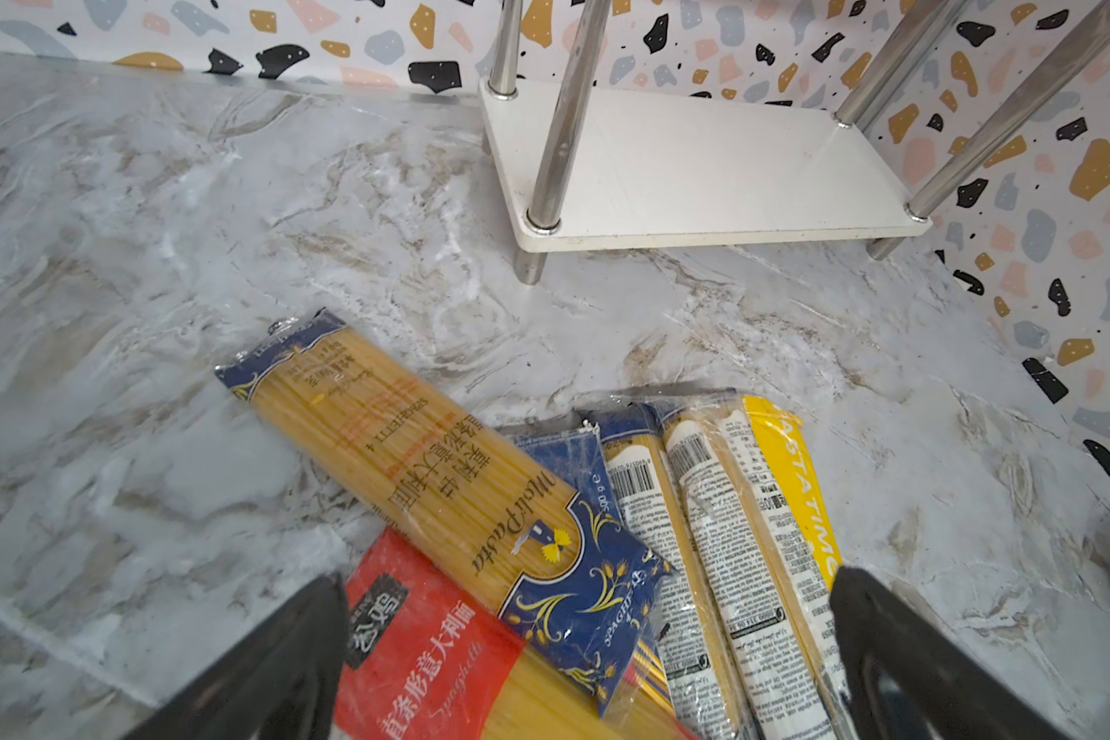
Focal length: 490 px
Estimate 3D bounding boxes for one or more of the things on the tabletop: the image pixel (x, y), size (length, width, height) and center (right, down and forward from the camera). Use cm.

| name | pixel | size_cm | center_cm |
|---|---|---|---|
| yellow pasta package | [558, 568] | [28.0, 7.3, 6.2] | [-7.0, 5.8, 31.0] |

